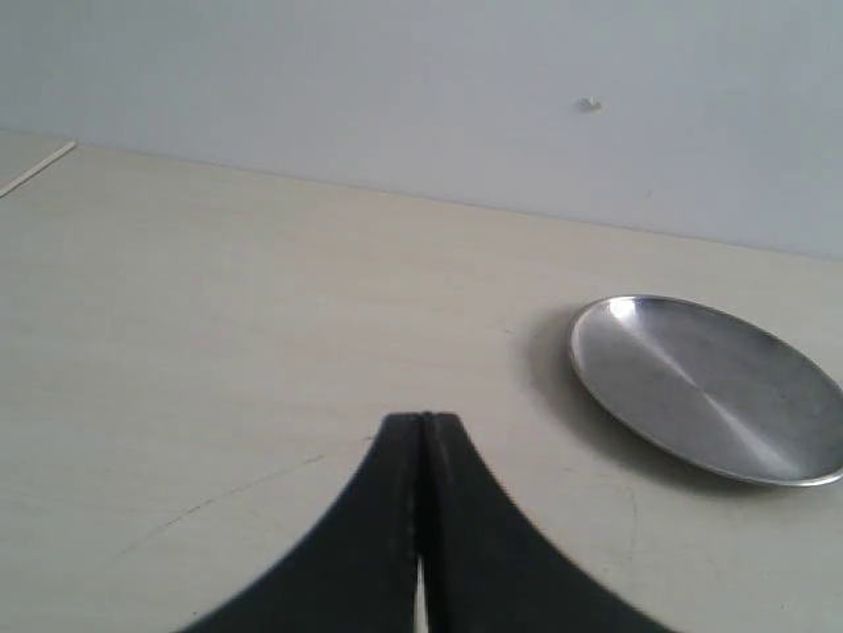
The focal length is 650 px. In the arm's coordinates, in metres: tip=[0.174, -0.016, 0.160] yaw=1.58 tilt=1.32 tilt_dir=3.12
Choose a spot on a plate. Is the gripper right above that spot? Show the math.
Plate: at (705, 387)
Where the gripper would land: below the image
Offset right in the image ≈ 0.241 m
Offset up in the image ≈ 0.271 m
Image right, in the arm's axes = (cos(yaw), sin(yaw)) = (cos(1.58), sin(1.58)) = (-0.009, 1.000)
Image up, in the arm's axes = (-sin(yaw), cos(yaw)) = (-1.000, -0.009)
Move = offset right × image right + offset up × image up = 0.241 × (-0.009, 1.000) + 0.271 × (-1.000, -0.009) = (-0.273, 0.239) m
Target = tip + move = (0.174, -0.016) + (-0.273, 0.239) = (-0.099, 0.223) m
Distance to move = √((-0.273)² + 0.239²) = 0.363 m
Lined up (within 0.02 m)? 0.363 ≥ 0.02, so no
